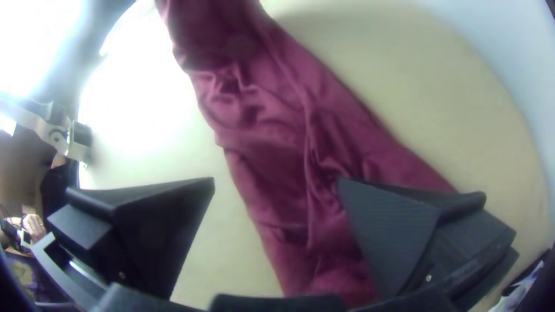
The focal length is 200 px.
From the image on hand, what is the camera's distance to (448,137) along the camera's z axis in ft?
0.49

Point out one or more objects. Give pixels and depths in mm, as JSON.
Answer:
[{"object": "creased t-shirt", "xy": [277, 127], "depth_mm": 187}]

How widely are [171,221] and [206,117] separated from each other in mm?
171

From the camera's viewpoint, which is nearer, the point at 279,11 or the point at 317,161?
the point at 317,161

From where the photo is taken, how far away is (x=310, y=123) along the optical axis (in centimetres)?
16.8

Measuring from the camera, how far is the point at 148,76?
286 millimetres

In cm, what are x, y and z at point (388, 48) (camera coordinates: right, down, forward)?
(13.3, -10.1, 19.6)

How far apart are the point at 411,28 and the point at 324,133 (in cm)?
20.4

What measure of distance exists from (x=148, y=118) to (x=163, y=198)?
25.1cm

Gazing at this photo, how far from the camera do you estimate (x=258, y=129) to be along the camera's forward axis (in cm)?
19.1

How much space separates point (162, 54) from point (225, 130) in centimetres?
23.0

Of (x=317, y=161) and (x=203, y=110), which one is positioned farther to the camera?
(x=203, y=110)

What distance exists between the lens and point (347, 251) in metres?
0.13

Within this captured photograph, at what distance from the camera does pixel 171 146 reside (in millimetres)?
225

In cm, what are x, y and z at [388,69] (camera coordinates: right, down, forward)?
(12.3, -7.1, 18.9)

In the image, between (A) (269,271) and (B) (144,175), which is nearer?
(A) (269,271)

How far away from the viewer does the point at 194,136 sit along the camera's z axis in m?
0.22

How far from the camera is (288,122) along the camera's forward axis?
18.5 centimetres
